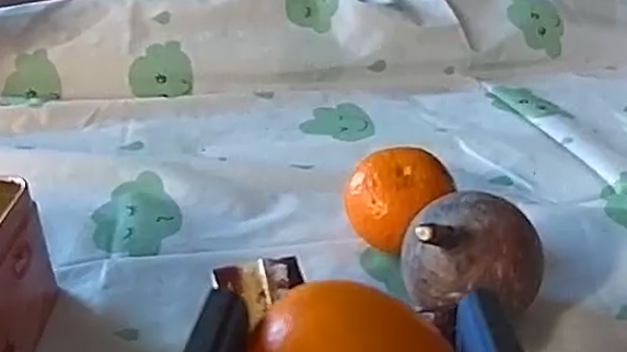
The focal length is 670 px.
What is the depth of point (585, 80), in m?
0.479
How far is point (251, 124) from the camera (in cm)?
40.7
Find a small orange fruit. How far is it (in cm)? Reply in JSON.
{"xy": [392, 182], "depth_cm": 26.3}
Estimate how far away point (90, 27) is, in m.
0.449
